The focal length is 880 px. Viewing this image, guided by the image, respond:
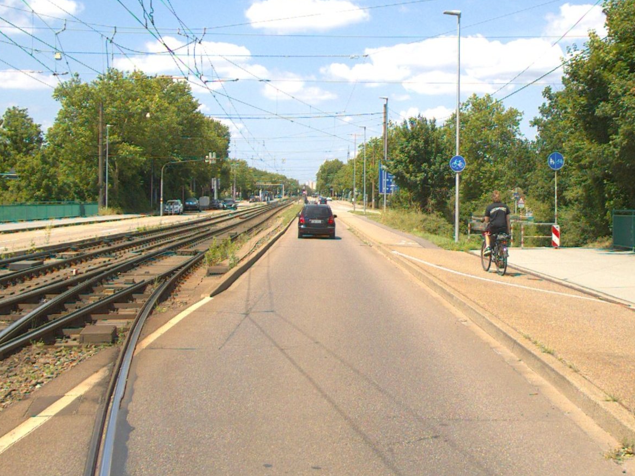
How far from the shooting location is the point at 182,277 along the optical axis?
1856 centimetres

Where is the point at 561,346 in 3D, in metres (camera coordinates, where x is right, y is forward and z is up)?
(2.42, 8.69, -1.03)

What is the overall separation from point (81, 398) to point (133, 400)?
15.0 inches

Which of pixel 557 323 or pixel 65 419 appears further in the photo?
pixel 557 323

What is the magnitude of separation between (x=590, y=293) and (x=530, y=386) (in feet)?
27.8

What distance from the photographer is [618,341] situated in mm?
9464

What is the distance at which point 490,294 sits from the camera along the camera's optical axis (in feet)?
46.4

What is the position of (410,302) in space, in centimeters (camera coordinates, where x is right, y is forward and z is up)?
(148, 1398, -98)

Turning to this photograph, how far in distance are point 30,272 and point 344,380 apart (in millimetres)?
13365

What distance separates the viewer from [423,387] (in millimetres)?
7287

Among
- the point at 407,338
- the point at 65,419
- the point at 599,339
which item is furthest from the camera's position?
the point at 407,338

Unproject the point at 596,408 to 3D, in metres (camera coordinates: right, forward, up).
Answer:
(2.11, 6.62, -1.23)

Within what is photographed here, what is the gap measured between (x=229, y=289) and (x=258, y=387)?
29.7 feet

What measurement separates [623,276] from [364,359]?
11758 millimetres

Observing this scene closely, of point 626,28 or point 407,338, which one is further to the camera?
point 626,28

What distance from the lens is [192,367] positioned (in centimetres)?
813

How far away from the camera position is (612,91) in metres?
24.2

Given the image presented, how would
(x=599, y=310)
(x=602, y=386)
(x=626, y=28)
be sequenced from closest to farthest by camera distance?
(x=602, y=386) → (x=599, y=310) → (x=626, y=28)

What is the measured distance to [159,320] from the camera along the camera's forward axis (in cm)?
1119

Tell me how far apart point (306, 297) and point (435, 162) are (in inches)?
1401

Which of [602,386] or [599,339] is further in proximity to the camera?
[599,339]

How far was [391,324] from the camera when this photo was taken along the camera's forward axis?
1139 cm

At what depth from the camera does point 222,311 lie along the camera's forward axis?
12424 millimetres
